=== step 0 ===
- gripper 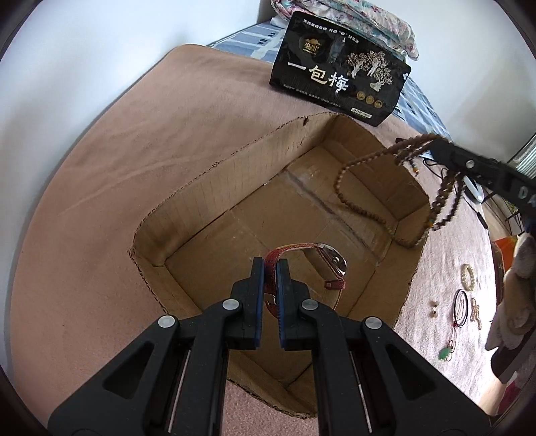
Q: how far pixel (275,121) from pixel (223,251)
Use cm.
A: It comes to 19.8 centimeters.
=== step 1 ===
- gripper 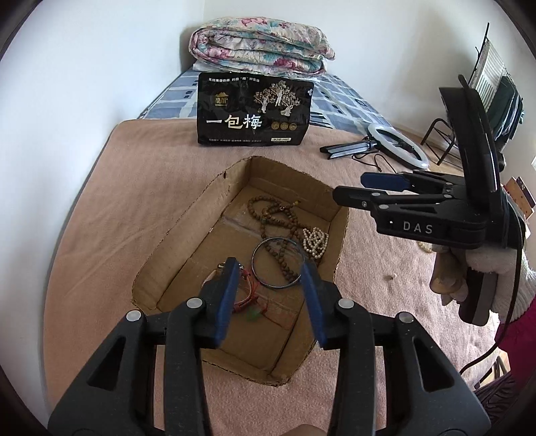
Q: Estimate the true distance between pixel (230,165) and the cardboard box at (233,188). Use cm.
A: approx 8.7 centimeters
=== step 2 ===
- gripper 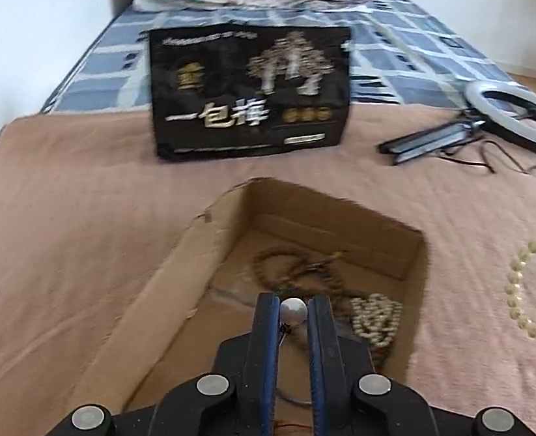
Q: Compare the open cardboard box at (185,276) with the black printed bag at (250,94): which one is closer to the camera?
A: The open cardboard box is nearer the lens.
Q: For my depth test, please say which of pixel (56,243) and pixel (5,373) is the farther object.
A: Pixel (56,243), by depth.
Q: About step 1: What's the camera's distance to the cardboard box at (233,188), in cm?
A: About 31.1 centimeters.
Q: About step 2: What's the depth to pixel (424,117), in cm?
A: It's roughly 57.0 centimeters from the lens.
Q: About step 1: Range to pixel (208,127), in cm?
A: Looks like 36.7 centimeters.
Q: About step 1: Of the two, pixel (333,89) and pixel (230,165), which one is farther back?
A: Pixel (333,89) is the more distant one.
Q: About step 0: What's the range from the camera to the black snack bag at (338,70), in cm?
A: The black snack bag at (338,70) sits about 27.3 centimeters away.
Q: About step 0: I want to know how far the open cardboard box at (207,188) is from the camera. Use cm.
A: Around 14.8 centimeters.
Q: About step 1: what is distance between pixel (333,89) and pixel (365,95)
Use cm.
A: Approximately 78.6 centimeters.
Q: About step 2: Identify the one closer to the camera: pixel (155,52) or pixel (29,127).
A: Pixel (155,52) is nearer the lens.
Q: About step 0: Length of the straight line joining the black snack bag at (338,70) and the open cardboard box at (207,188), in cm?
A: I get 30.0 centimeters.
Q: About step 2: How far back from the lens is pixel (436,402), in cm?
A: Approximately 26.2 centimeters.
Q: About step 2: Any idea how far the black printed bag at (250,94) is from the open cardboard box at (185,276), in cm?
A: It's about 22.9 centimeters.
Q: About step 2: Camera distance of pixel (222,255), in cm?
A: Looks like 34.3 centimeters.
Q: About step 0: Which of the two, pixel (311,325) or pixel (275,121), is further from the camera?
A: That's pixel (275,121).
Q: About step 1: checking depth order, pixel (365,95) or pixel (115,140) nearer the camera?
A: Pixel (115,140) is in front.
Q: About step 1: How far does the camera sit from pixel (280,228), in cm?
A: The depth is 29.7 centimeters.
